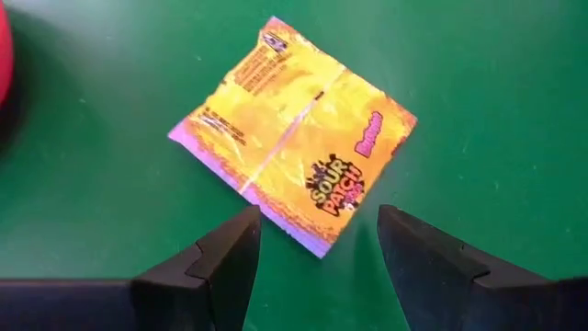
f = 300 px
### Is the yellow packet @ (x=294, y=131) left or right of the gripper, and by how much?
Something like 1.1 cm left.

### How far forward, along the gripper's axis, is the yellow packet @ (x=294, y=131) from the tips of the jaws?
Close to 3.0 cm.

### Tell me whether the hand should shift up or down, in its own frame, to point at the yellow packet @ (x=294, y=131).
The gripper should go up.

